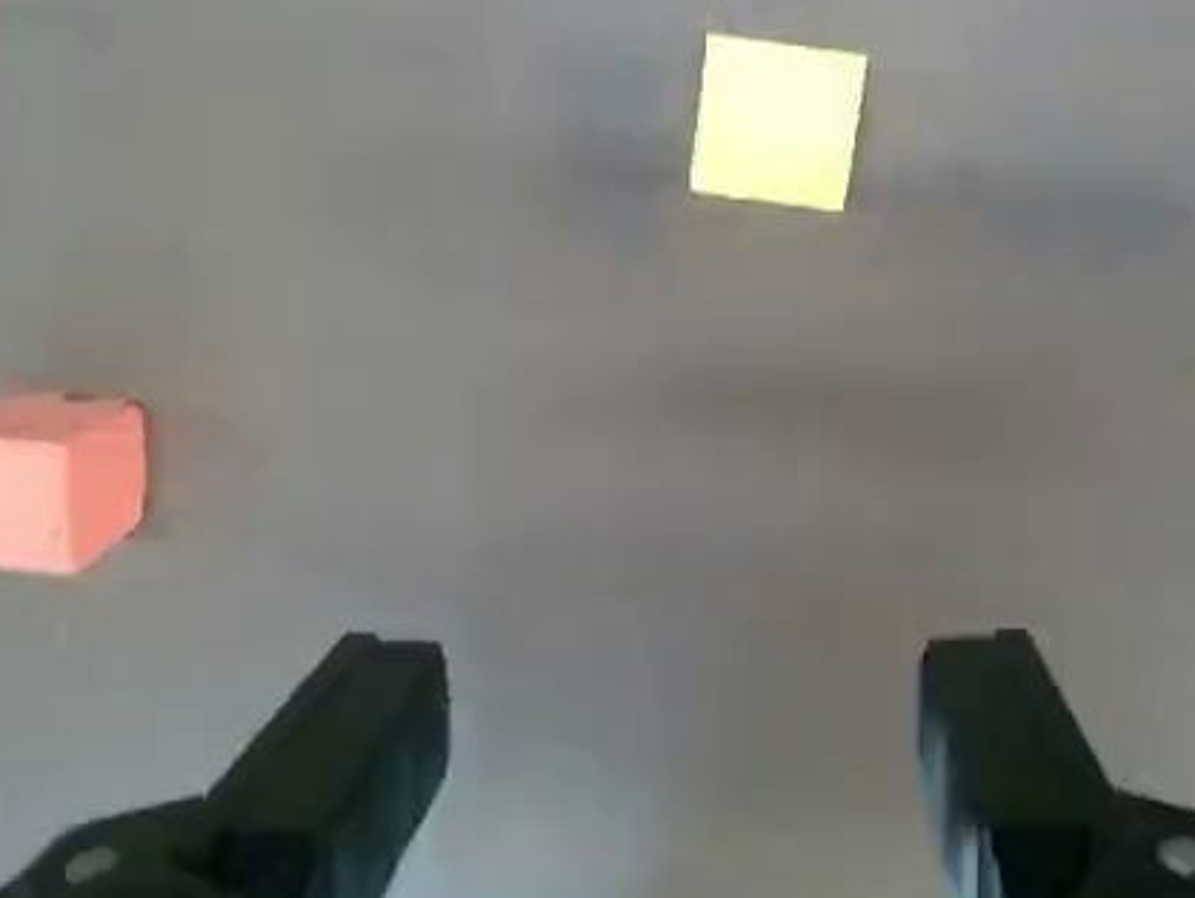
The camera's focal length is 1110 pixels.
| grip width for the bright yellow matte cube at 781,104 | 61 mm |
